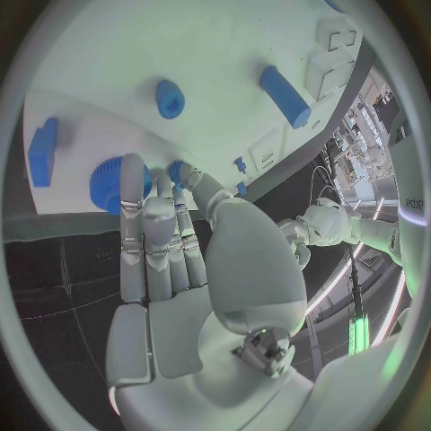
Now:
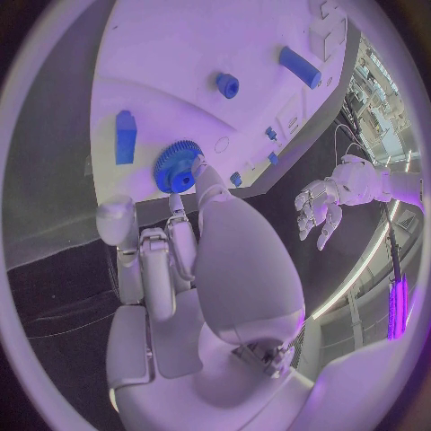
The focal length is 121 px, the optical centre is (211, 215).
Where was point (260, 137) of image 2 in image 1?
[227, 166]
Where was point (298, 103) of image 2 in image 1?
[277, 139]
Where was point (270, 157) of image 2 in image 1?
[239, 187]
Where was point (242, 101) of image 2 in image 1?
[201, 122]
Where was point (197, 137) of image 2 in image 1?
[142, 157]
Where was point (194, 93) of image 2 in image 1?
[124, 105]
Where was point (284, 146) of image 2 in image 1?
[254, 179]
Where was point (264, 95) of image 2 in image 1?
[233, 121]
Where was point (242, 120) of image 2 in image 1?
[201, 146]
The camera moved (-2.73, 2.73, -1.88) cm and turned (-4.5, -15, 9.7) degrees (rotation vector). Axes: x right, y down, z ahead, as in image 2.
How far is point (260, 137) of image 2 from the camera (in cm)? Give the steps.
Same point in image 1: (227, 166)
Lens distortion: too large to triangulate
Depth by eye ≈ 18.6 cm
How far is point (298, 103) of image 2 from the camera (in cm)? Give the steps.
Same point in image 1: (277, 139)
Lens distortion: too large to triangulate
Depth by eye ≈ 14.4 cm
